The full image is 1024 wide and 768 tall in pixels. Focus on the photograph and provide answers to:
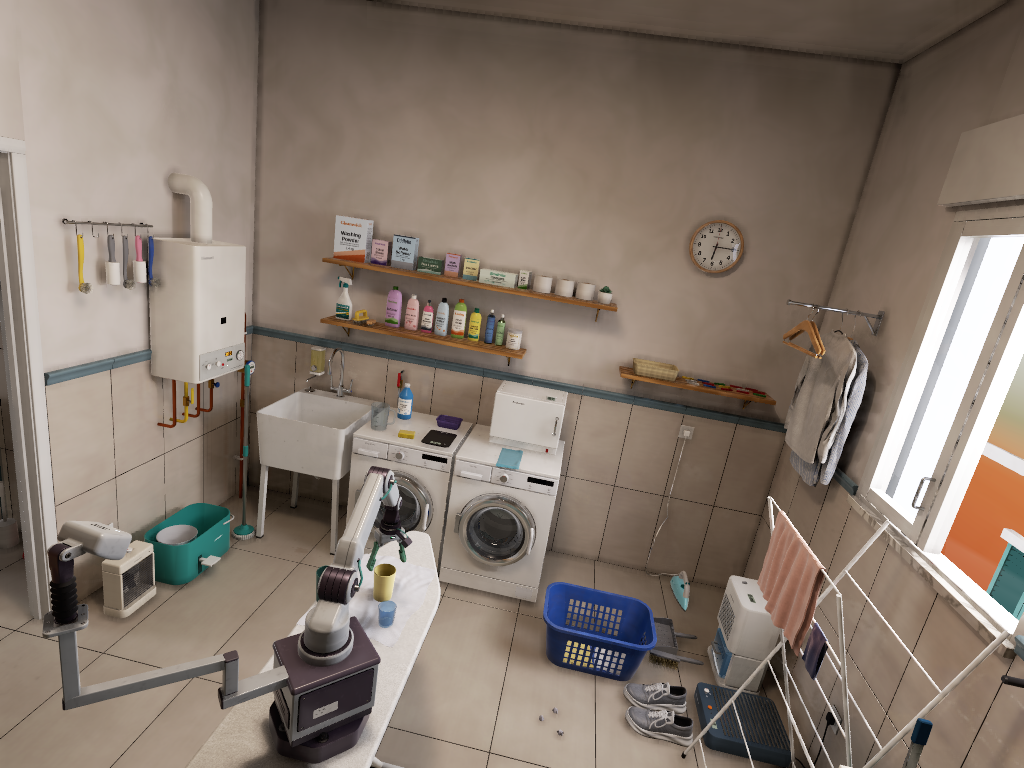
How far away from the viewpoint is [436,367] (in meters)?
3.587

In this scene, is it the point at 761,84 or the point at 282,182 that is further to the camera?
the point at 282,182

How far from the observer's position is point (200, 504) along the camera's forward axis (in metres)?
3.275

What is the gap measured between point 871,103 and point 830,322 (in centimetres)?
117.1

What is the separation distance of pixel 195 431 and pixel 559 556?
2500mm

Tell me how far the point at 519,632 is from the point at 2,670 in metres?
2.316

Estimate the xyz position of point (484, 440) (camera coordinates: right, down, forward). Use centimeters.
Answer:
(-17.0, 34.9, 333.5)

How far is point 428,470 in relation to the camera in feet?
10.254

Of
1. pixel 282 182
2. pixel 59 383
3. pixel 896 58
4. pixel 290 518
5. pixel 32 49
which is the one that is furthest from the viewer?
pixel 290 518

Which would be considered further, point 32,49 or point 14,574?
point 14,574

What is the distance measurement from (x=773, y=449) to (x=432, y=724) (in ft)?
8.216

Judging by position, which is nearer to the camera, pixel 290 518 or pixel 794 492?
pixel 794 492

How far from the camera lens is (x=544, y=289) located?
324.7 centimetres

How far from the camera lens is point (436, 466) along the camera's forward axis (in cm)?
310.7

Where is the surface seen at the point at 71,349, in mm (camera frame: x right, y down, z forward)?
(-1972, -154, 2414)

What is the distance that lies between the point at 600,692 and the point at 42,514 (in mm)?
2730

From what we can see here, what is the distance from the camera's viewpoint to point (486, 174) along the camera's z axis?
325.6 cm

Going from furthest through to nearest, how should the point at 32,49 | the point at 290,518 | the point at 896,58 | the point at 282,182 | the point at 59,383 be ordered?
the point at 290,518 > the point at 282,182 > the point at 896,58 > the point at 59,383 > the point at 32,49

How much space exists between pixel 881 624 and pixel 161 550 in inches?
134.45

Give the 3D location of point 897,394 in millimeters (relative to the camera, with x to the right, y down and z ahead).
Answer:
(1661, 45, 2323)

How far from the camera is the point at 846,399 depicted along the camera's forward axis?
245.1cm

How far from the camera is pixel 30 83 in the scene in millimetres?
2044

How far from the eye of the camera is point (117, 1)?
2.325 m
